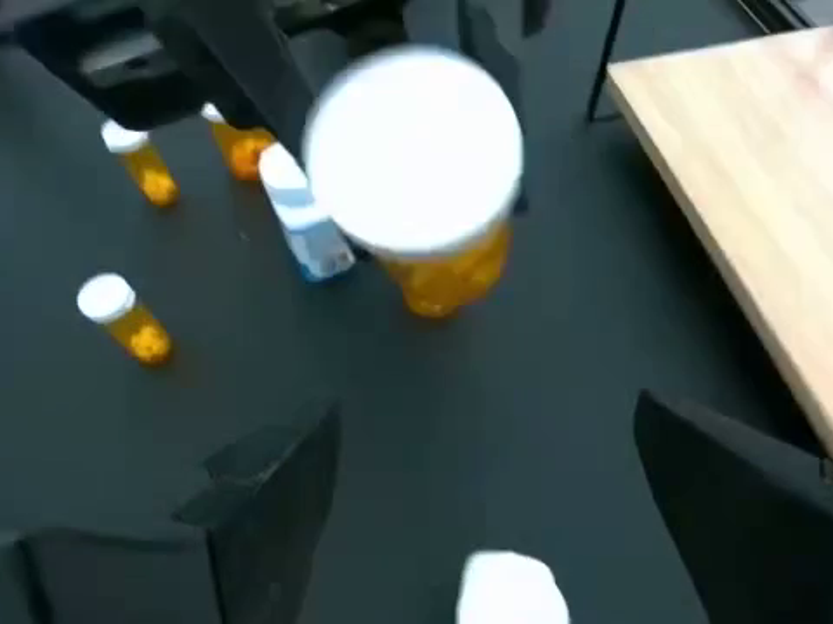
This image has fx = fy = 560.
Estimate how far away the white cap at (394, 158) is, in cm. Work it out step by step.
Real span ~ 4.6 cm
Endpoints: (311, 186), (515, 118)
Span in the image = sqrt((515 - 311)**2 + (186 - 118)**2) = 215 px
Distance = focal length * real span / span in the image = 560 * 4.6 / 215 = 12.0 cm
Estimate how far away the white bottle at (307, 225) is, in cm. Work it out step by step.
Real span ~ 9.1 cm
Endpoints: (267, 149), (334, 275)
Span in the image = sqrt((334 - 267)**2 + (275 - 149)**2) = 143 px
Distance = focal length * real span / span in the image = 560 * 9.1 / 143 = 35.6 cm
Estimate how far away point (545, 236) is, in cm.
39.3
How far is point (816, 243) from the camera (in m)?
0.330
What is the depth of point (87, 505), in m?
0.307
